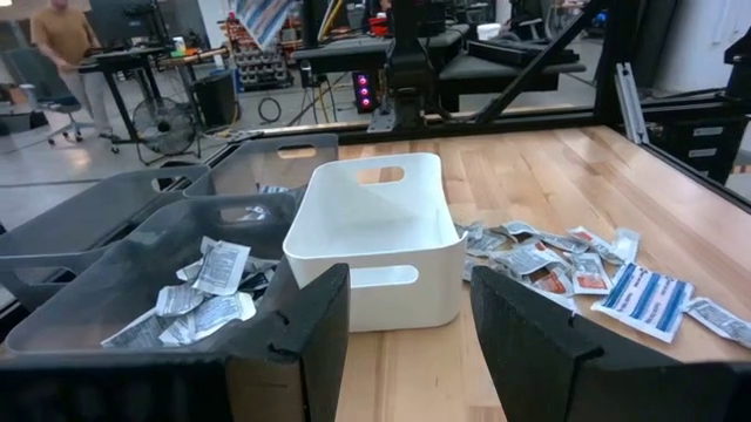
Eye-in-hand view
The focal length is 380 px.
How wide is the wrong grey bin at (x=254, y=164) from the gripper's point of view?
A: 0.064 meters
B: 0.180 meters
C: 0.107 meters
A
Where along the depth axis is the blue-striped packet at (x=648, y=298), counting from the camera?
A: 0.203 meters
B: 0.136 meters
C: 0.304 meters
D: 0.455 meters
C
Quick check: how far is the blue-striped packet at (x=648, y=298) from the wrong grey bin at (x=254, y=164)?
A: 0.495 meters
B: 0.118 meters
C: 0.242 meters
A
How far back from the lens is the wrong grey bin at (x=254, y=164)?
A: 0.156 meters
B: 0.295 meters
C: 0.558 meters
C
Next: overall length of the wrong grey bin at (x=254, y=164).
A: 0.318 meters
B: 0.600 meters
C: 0.168 meters
C
